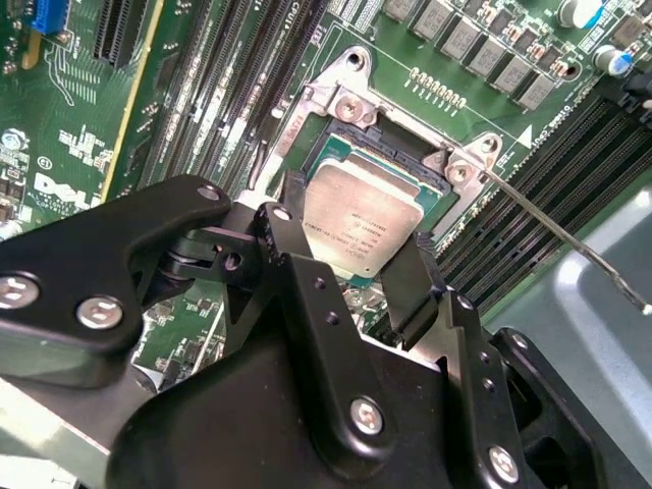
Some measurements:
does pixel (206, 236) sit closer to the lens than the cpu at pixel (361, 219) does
yep
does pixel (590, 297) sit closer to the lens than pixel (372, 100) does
nope
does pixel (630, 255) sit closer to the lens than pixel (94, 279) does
nope
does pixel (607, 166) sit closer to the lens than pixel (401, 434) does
nope
